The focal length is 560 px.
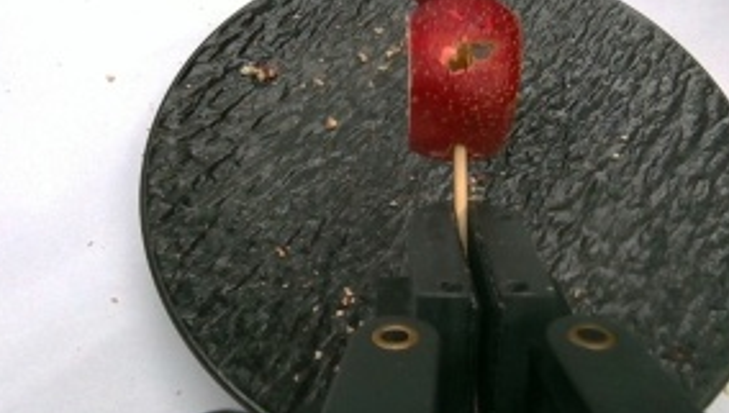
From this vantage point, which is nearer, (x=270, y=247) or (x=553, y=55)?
(x=270, y=247)

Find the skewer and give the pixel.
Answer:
(460, 180)

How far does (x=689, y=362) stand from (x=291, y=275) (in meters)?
0.12

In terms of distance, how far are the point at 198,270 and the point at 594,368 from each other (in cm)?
13.2

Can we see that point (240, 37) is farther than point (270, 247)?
Yes

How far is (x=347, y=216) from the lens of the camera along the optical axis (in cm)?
18.9

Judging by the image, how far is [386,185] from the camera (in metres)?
0.20

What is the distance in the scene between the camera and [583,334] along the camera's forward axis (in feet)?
0.21

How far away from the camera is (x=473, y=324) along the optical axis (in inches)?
2.91

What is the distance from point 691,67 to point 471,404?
0.19 meters

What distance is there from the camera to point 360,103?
0.21 m

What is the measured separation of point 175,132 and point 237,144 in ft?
0.07

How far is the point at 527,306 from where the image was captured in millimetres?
69

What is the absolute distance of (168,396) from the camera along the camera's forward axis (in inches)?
6.69

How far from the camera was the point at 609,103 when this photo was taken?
0.21m

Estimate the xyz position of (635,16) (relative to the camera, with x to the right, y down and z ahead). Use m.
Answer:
(0.112, -0.078, 0.222)

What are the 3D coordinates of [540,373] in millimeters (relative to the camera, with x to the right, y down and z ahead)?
(22, 20, 66)

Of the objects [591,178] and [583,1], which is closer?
[591,178]
